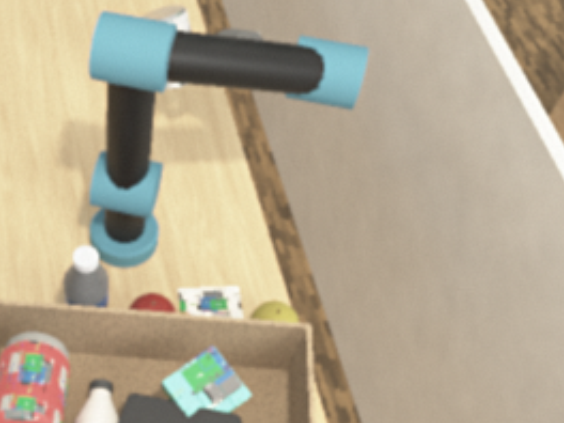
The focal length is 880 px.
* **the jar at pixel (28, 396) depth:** 93 cm.
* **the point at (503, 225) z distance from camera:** 128 cm.
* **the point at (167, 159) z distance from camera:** 137 cm.
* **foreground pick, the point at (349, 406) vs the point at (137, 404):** The point at (137, 404).
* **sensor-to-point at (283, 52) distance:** 107 cm.
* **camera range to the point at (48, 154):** 134 cm.
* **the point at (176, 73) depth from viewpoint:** 99 cm.
